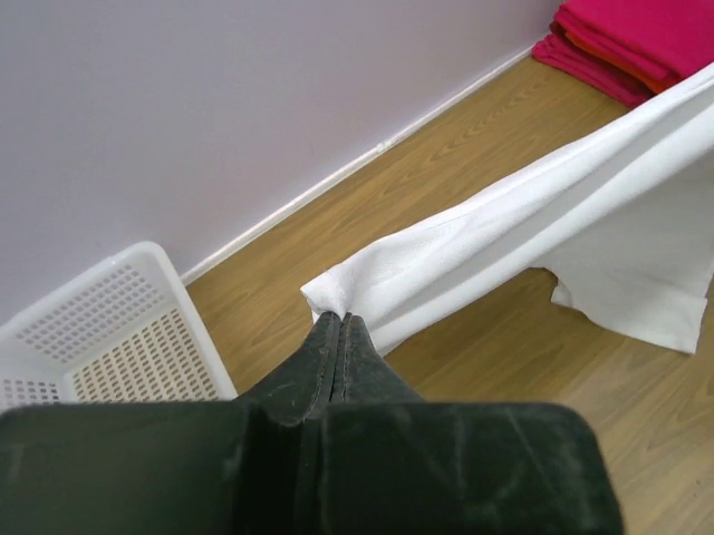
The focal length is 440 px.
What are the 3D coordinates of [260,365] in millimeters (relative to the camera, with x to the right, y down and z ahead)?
(-129, 118, 563)

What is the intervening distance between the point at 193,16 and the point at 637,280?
1.817 feet

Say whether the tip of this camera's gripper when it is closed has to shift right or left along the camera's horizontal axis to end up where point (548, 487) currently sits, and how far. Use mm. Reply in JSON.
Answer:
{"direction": "right", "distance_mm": 19}

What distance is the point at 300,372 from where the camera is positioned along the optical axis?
92 millimetres

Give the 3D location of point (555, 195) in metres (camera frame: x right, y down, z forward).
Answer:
(0.079, -0.032, 0.177)

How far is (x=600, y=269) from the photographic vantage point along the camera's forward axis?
0.52m

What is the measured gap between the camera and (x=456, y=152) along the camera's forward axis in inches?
26.19

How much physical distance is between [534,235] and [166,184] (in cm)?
47.5

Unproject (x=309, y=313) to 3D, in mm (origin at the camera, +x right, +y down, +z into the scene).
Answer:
(-68, 53, 585)

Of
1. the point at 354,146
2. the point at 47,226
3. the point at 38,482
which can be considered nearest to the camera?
the point at 38,482

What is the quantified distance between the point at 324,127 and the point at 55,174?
0.33 meters

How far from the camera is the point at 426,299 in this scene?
175 mm

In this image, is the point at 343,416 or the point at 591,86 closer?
the point at 343,416

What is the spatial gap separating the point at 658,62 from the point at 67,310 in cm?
83.5

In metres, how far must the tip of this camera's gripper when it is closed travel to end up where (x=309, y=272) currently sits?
0.47

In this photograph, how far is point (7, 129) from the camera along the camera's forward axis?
0.39 meters

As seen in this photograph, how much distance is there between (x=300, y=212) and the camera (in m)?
0.67

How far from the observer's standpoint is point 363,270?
16.1 cm

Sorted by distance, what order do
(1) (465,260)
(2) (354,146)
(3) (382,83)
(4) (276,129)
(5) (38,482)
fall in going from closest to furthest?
(5) (38,482) < (1) (465,260) < (4) (276,129) < (3) (382,83) < (2) (354,146)

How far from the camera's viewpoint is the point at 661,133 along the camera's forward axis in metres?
0.19

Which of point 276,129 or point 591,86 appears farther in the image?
point 591,86

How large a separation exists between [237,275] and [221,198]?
11.2 centimetres

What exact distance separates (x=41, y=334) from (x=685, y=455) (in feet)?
2.48

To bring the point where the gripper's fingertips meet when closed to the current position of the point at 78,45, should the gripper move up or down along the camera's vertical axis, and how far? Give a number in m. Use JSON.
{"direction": "up", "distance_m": 0.217}

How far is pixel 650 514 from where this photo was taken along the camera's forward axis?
1.385 feet

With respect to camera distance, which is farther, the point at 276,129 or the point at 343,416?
the point at 276,129

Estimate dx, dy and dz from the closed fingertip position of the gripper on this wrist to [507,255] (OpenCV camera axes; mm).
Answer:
(67, -24, 33)
